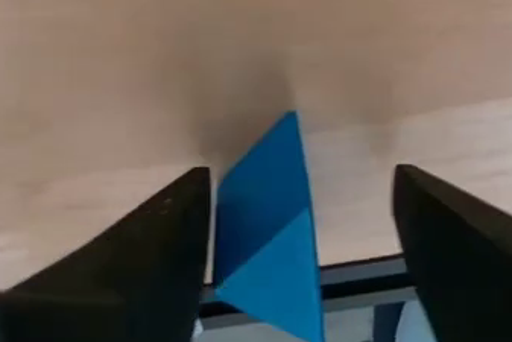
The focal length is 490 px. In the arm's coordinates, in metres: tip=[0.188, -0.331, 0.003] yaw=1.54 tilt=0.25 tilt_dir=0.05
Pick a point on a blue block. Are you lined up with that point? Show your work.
Blue block: at (271, 230)
Spot straight below the gripper: (296, 190)
Offset right in the image ≈ -0.007 m
Offset up in the image ≈ 0.008 m (measured in the arm's xy plane; from this camera angle, the point appears below the landing spot)
Image right, in the arm's axes = (cos(yaw), sin(yaw)) = (cos(1.54), sin(1.54)) = (0.031, 1.000)
Image up, in the arm's axes = (-sin(yaw), cos(yaw)) = (-1.000, 0.031)
Move = offset right * image right + offset up * image up = -0.007 * (0.031, 1.000) + 0.008 * (-1.000, 0.031) = (-0.008, -0.007) m
Goal = tip + move = (0.188, -0.331) + (-0.008, -0.007) = (0.180, -0.338) m
Distance to move = sqrt((-0.008)^2 + (-0.007)^2) = 0.011 m
Lined up (within 0.02 m)? 0.011 < 0.02, so yes
